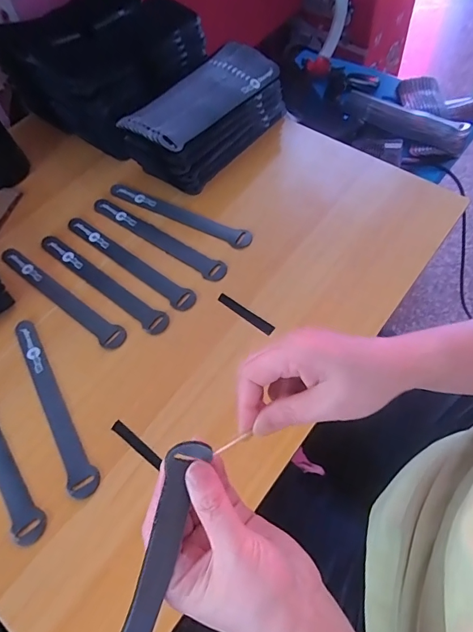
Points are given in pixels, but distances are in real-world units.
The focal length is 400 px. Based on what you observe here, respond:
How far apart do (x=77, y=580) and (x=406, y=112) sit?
0.793 meters

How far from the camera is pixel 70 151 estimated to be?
0.617 m

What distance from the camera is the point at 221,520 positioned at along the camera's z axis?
0.745 feet

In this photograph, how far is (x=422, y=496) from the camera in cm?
33.3

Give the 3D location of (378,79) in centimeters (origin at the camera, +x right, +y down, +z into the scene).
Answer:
(28.0, -46.3, 76.1)

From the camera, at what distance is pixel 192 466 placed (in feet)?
0.780

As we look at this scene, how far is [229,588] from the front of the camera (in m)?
0.219

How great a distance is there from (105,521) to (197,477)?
0.548 ft

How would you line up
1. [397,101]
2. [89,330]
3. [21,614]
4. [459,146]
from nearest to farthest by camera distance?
1. [21,614]
2. [89,330]
3. [459,146]
4. [397,101]

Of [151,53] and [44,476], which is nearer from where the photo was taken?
[44,476]

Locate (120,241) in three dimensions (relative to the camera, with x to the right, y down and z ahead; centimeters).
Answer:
(-14.0, -9.2, 50.5)

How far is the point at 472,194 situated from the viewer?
4.097 ft

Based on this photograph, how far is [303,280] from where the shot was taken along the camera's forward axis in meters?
0.451

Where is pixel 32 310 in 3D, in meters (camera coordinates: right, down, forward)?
(-0.227, -0.007, 0.472)

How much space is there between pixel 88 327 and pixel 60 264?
0.103 metres

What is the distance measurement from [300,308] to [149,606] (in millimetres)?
285

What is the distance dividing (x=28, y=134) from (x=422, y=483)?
0.722 m

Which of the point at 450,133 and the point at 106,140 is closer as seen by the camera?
the point at 106,140

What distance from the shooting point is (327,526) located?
38.2 centimetres

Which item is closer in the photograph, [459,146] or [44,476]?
[44,476]

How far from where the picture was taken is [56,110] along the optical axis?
0.591 metres

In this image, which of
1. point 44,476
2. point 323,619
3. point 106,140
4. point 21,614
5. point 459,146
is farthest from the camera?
point 459,146

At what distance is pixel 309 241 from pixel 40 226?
1.135 ft
